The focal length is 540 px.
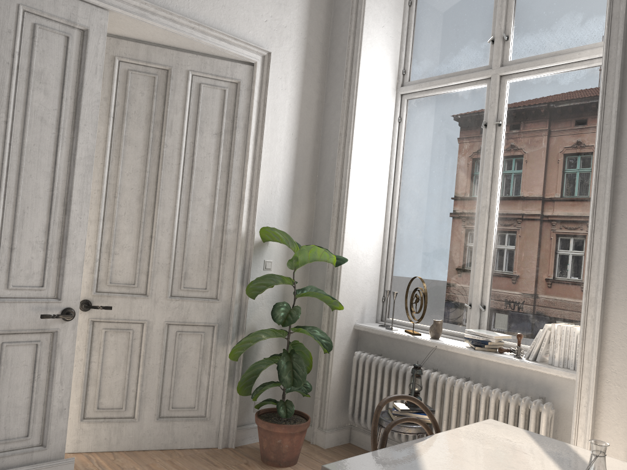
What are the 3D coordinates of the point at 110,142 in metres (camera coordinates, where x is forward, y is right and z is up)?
(3.68, -1.38, 0.66)

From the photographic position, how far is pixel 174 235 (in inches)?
150

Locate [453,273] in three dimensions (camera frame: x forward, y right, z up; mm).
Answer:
(4025, 1037, -253)

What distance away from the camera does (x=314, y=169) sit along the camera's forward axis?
442cm

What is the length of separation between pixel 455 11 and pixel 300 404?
3322 mm

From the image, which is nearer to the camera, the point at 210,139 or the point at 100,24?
the point at 100,24

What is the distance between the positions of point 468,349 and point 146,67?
290cm

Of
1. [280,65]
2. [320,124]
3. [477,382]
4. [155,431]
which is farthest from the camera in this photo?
[320,124]

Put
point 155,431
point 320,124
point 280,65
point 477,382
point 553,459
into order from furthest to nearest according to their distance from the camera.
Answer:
point 320,124 → point 280,65 → point 155,431 → point 477,382 → point 553,459

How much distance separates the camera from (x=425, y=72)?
4.36 m

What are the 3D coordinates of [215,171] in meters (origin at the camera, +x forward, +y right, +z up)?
(3.92, -0.71, 0.49)

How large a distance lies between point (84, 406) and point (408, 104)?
10.9ft

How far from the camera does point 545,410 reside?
9.98 feet

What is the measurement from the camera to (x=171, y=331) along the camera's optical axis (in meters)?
3.83

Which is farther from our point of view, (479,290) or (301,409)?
(301,409)

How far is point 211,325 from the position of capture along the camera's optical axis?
392cm

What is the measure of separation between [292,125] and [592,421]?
2830mm

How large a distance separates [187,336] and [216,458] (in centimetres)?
86

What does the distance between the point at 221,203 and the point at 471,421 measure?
2.23 meters

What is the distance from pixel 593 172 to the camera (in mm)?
2862

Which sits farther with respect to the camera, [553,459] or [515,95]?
[515,95]

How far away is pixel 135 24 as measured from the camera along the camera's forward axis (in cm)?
347

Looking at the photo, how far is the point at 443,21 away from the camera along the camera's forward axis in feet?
14.0
